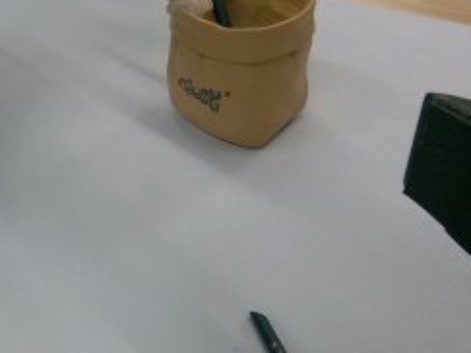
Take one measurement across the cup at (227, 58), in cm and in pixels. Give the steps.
Actual size: about 7.7 cm
Opposite edges: (168, 52), (307, 67)
Size in the image = sqrt((307 - 168)^2 + (67 - 52)^2) = 140 px
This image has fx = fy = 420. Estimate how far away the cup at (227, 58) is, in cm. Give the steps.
Depth = focal length * actual size / size in the image = 420 * 7.7 / 140 = 23.1 cm
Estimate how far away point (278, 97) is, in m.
0.23
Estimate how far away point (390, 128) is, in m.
0.24
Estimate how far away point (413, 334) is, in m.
0.15
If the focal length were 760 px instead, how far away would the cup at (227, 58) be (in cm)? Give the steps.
Depth = focal length * actual size / size in the image = 760 * 7.7 / 140 = 41.8 cm
